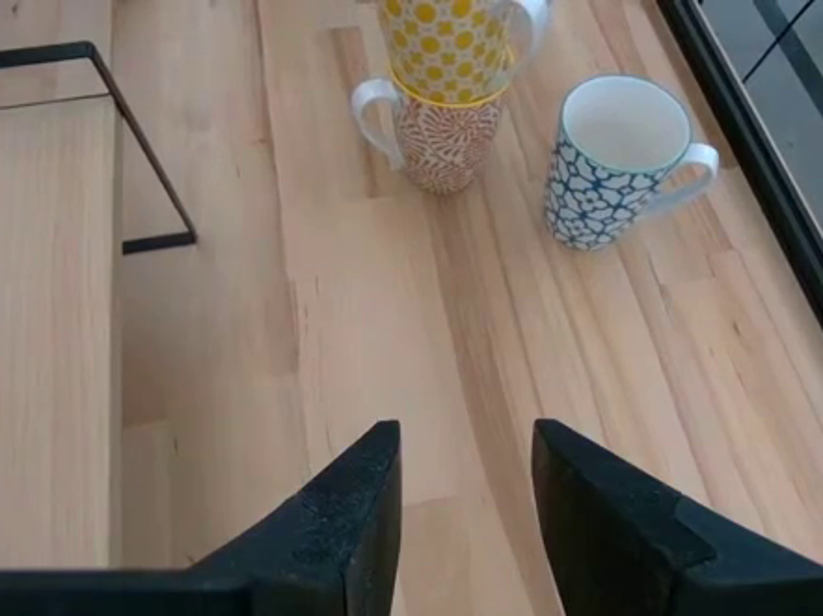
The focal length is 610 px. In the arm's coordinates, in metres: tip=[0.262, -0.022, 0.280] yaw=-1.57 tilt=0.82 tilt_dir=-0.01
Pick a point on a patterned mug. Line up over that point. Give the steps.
Patterned mug: pixel (620, 147)
Where the gripper would land: (429, 587)
Offset right in the picture ≈ 0.130 m
Offset up in the picture ≈ 0.271 m
Picture right, in the arm's axes = (cos(yaw), sin(yaw)) = (cos(-1.57), sin(-1.57)) = (0.001, -1.000)
Picture up, in the arm's axes = (-sin(yaw), cos(yaw)) = (1.000, 0.001)
Move = offset right · picture right + offset up · picture up = 0.130 · (0.001, -1.000) + 0.271 · (1.000, 0.001) = (0.271, -0.130) m
Target = tip + move = (0.262, -0.022) + (0.271, -0.130) = (0.533, -0.152) m
Length of the move = √(0.271² + (-0.130)²) = 0.301 m
Lined up before moving (within 0.02 m)? 0.301 ≥ 0.02, so no
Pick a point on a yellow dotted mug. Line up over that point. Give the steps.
Yellow dotted mug: pixel (447, 34)
Where the gripper would land: (429, 587)
Offset right in the picture ≈ 0.008 m
Offset up in the picture ≈ 0.284 m
Picture right, in the arm's axes = (cos(yaw), sin(yaw)) = (cos(-1.57), sin(-1.57)) = (0.001, -1.000)
Picture up, in the arm's axes = (-sin(yaw), cos(yaw)) = (1.000, 0.001)
Move = offset right · picture right + offset up · picture up = 0.008 · (0.001, -1.000) + 0.284 · (1.000, 0.001) = (0.284, -0.008) m
Target = tip + move = (0.262, -0.022) + (0.284, -0.008) = (0.546, -0.030) m
Length of the move = √(0.284² + (-0.008)²) = 0.284 m
Lined up before moving (within 0.02 m)? 0.284 ≥ 0.02, so no
